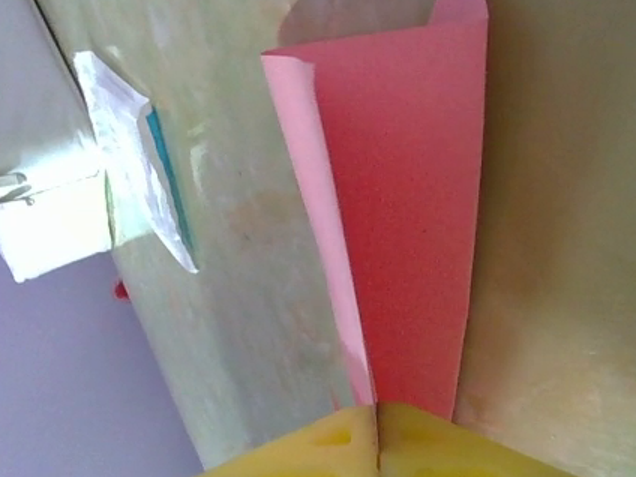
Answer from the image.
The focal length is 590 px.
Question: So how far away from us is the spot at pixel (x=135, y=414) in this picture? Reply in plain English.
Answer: From where the picture was taken, the spot at pixel (x=135, y=414) is about 74.2 cm away.

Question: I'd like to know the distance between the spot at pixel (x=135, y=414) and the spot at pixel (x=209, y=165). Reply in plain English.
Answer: The straight-line distance between the spot at pixel (x=135, y=414) and the spot at pixel (x=209, y=165) is 58.3 cm.

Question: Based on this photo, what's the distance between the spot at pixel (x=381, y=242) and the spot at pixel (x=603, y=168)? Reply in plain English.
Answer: A string stretched from the spot at pixel (x=381, y=242) to the spot at pixel (x=603, y=168) would measure 4.0 cm.

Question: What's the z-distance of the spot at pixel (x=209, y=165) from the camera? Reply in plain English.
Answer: The spot at pixel (x=209, y=165) sits 24.2 cm from the camera.

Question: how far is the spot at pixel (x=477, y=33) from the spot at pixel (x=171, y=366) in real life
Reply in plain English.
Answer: In the real scene, the spot at pixel (x=171, y=366) and the spot at pixel (x=477, y=33) are separated by 55.1 cm, point to point.

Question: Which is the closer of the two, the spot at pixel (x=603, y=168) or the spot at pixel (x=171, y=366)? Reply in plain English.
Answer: The nearer to the camera, of the spot at pixel (x=603, y=168) and the spot at pixel (x=171, y=366), is the spot at pixel (x=603, y=168).

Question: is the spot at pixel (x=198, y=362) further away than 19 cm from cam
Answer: Yes

